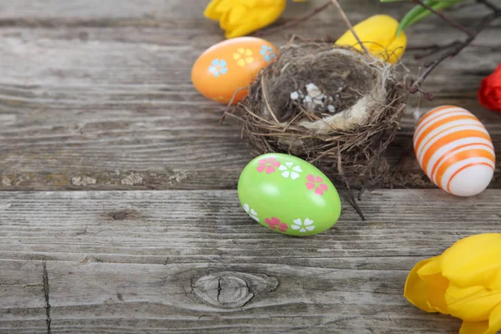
The green easter egg located at column 288, row 195 and the dried twig located at column 457, row 45: distance? Roughly is fine. Roughly 0.21 metres
Does the orange and white striped egg located at column 455, row 150 stretch wider than 0.03 metres? Yes
Is the breadth of the green easter egg located at column 288, row 195 smaller than 0.029 metres? No
Work out whether the yellow tulip flower located at column 377, row 37 or the orange and white striped egg located at column 455, row 150 is the more distant one. The yellow tulip flower
closer to camera: the green easter egg located at column 288, row 195 or the dried twig located at column 457, row 45? The green easter egg
